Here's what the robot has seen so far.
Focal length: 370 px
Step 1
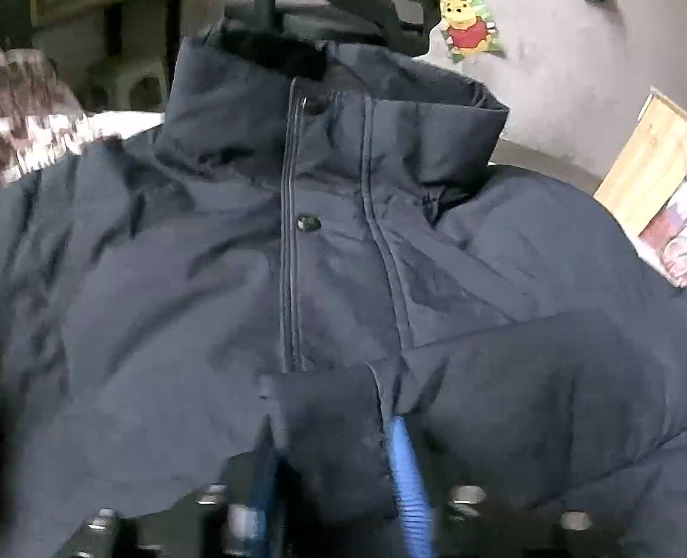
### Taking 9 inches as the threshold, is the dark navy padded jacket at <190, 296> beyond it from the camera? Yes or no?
No

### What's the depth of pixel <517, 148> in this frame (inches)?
Approx. 68.7 inches

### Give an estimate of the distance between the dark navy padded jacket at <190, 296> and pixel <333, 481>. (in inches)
Approx. 4.1 inches

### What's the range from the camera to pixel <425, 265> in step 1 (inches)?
Approx. 7.6 inches

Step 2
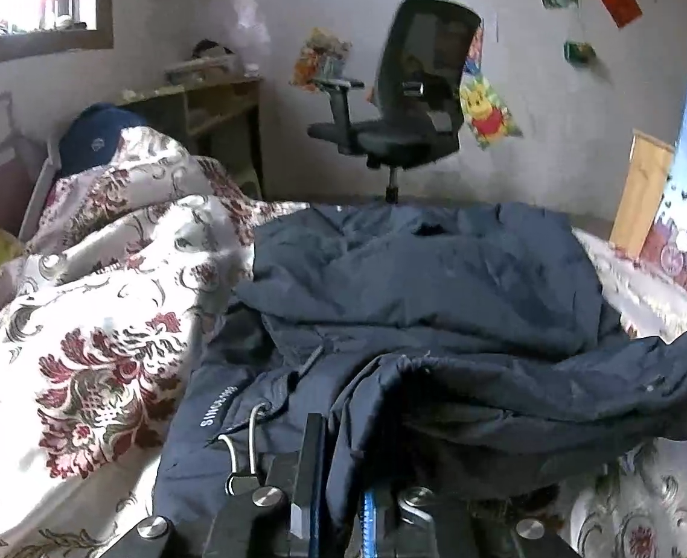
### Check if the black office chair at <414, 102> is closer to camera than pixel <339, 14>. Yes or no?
Yes

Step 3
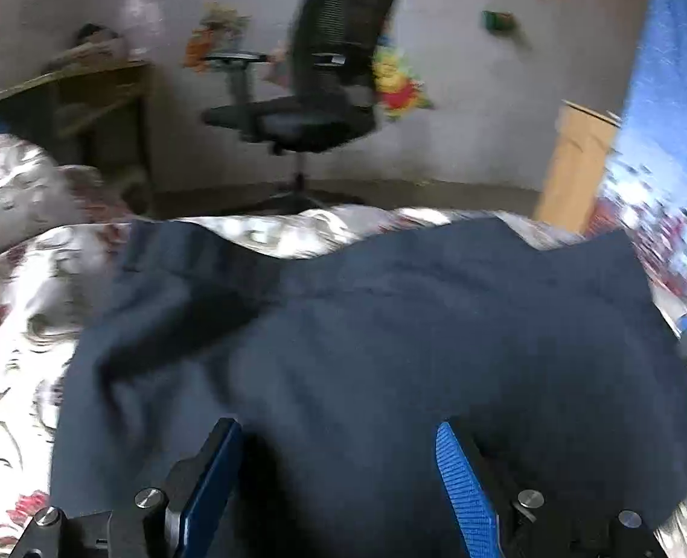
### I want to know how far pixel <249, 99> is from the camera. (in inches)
Approx. 35.7 inches

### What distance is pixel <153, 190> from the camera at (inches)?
Approx. 66.3 inches

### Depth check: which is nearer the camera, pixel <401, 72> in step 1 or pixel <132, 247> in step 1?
Pixel <132, 247> in step 1

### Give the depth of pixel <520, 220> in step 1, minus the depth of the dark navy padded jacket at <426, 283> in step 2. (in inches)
-4.8 inches

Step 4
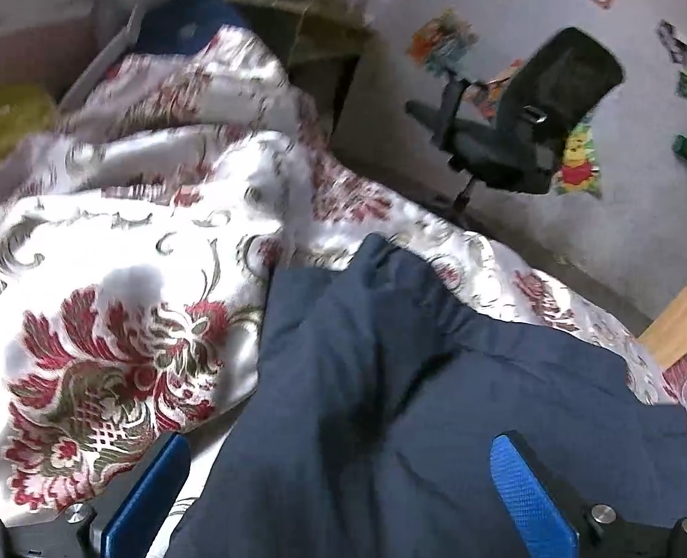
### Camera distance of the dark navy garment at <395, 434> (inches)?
Approx. 7.3 inches

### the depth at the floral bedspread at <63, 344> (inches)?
Approx. 7.1 inches

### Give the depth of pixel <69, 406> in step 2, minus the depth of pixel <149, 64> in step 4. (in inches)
-7.8 inches

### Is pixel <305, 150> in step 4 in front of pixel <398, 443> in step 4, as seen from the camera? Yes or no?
No

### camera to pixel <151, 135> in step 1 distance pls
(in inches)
Approx. 9.2 inches

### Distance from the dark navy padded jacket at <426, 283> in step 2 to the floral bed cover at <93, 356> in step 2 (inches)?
Approx. 12.8 inches

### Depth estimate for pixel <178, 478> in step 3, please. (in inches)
Approx. 2.9 inches

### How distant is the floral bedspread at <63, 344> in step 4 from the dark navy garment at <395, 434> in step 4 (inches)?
Approx. 8.2 inches

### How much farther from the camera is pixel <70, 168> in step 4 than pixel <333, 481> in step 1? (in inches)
8.9 inches

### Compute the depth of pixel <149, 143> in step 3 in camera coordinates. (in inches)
Approx. 61.3 inches

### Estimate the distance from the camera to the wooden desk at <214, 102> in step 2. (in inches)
Approx. 44.8 inches

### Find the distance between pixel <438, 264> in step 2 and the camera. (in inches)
Approx. 15.0 inches

